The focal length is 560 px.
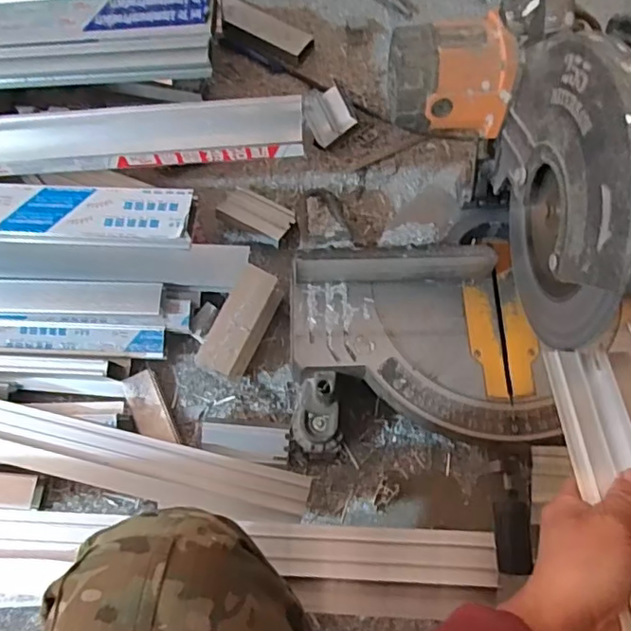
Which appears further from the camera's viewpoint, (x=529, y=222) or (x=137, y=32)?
(x=137, y=32)

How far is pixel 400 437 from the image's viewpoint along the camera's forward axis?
74.5cm

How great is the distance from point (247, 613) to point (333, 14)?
0.955 metres

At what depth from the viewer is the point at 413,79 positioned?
551mm

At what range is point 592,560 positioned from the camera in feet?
1.078

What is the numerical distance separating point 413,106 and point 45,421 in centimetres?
55.8

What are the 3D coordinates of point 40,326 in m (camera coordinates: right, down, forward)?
(-0.371, 0.015, 0.761)

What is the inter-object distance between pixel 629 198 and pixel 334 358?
1.178ft

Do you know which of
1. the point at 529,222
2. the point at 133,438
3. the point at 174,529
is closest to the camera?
the point at 174,529

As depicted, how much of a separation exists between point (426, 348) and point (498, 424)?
0.374 ft

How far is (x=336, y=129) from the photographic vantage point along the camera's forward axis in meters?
0.865

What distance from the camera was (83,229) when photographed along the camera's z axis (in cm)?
61.0

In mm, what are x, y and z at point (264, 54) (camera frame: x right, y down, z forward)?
(-86, -441, 954)

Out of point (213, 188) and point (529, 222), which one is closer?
point (529, 222)

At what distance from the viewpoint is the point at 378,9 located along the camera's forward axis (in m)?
0.976

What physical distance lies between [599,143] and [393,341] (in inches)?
12.48

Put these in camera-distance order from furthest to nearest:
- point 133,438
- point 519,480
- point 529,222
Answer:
point 133,438 → point 519,480 → point 529,222

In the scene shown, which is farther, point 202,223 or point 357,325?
point 202,223

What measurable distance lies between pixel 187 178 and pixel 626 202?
67.0 centimetres

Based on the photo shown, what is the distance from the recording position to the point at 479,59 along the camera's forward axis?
0.539 meters

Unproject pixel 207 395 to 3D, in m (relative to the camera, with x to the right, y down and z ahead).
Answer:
(-0.147, 0.108, 0.765)

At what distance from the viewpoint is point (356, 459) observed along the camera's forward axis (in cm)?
73.3

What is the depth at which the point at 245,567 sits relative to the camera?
1.097 feet
